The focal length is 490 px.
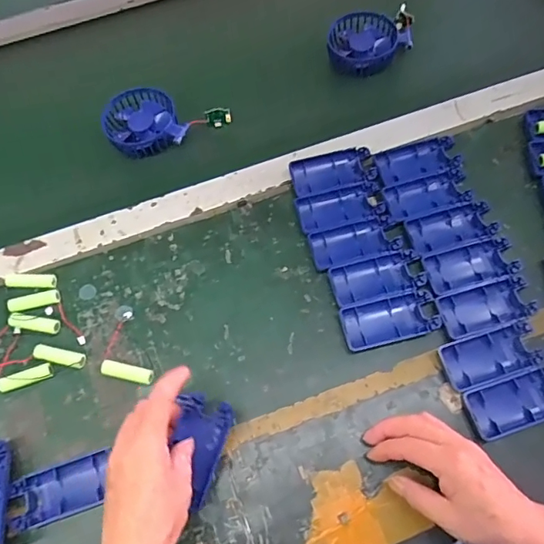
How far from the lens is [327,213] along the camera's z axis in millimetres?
542

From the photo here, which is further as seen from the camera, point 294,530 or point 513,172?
point 513,172

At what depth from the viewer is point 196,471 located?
42.0 centimetres

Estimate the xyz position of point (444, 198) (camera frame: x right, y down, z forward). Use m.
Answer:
(0.191, -0.081, 0.539)

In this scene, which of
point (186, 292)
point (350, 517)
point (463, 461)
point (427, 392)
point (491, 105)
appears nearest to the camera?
point (463, 461)

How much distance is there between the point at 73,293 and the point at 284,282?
0.23 metres

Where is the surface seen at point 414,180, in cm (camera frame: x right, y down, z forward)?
(15.9, -10.2, 54.2)

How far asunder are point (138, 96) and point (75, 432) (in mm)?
400

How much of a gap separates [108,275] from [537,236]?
1.513 feet

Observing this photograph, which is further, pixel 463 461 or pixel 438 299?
pixel 438 299

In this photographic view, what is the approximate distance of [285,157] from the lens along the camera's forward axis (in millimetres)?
571

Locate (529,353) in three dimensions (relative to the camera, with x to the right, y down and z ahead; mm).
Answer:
(245, 77, 462)

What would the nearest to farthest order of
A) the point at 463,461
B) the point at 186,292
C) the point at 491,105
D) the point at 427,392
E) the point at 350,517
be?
the point at 463,461, the point at 350,517, the point at 427,392, the point at 186,292, the point at 491,105

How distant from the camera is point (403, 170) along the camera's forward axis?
55.4 cm

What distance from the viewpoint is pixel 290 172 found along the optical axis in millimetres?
554

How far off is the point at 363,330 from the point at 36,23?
2.136ft

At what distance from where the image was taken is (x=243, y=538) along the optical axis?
1.388ft

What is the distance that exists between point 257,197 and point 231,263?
0.09m

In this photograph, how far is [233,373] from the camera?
1.579ft

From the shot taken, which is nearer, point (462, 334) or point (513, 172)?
point (462, 334)

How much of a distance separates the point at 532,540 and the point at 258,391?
0.25 meters

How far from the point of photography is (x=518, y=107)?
575 millimetres

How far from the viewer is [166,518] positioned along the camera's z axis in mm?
351
